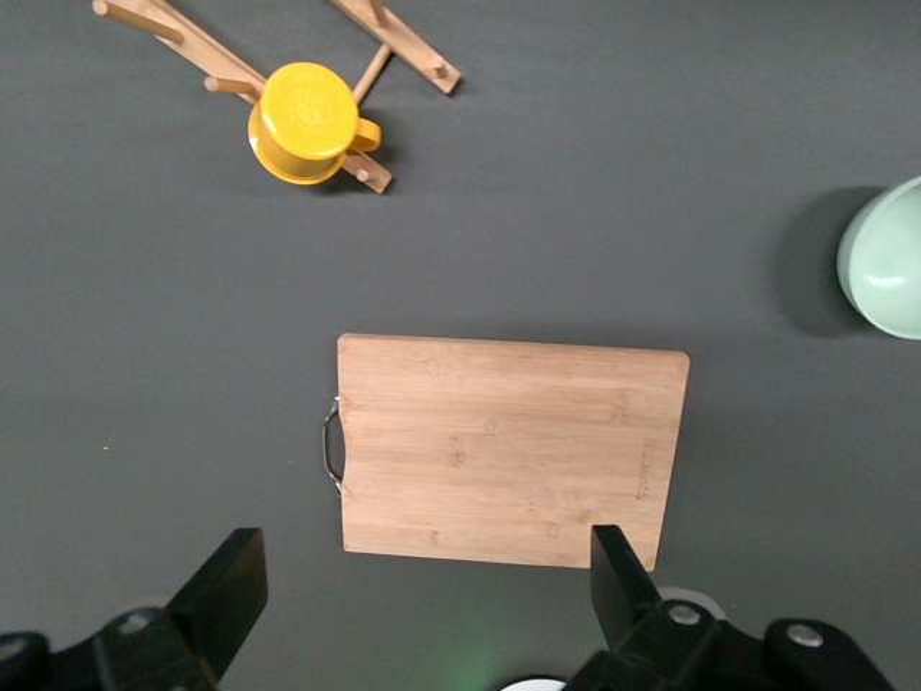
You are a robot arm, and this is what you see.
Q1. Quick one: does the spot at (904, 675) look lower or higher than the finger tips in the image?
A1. The spot at (904, 675) is lower in the image.

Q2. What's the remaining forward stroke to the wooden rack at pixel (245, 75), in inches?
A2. 11.3 in from the fingertips.

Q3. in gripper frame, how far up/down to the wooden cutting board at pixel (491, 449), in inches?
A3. The TCP, moving up or down in the gripper's own frame to center on the wooden cutting board at pixel (491, 449), needs to go 2.7 in down.

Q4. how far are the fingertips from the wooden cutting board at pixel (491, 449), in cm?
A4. The fingertips are 39.0 cm from the wooden cutting board at pixel (491, 449).

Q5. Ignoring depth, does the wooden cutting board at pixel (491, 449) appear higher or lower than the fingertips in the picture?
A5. The wooden cutting board at pixel (491, 449) is higher in the picture.

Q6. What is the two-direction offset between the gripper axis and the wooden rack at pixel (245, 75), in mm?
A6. The alignment correction needed for the wooden rack at pixel (245, 75) in the gripper's frame is 160 mm left and 251 mm up.

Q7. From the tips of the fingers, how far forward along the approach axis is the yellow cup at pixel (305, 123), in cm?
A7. About 24.0 cm along the axis.

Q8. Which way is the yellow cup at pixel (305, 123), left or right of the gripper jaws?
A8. Going by the photo, left.

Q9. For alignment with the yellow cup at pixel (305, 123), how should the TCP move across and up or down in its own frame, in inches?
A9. In gripper coordinates, pointing the fingers straight at the yellow cup at pixel (305, 123) calls for a shift of 4.0 in left and 7.9 in up.

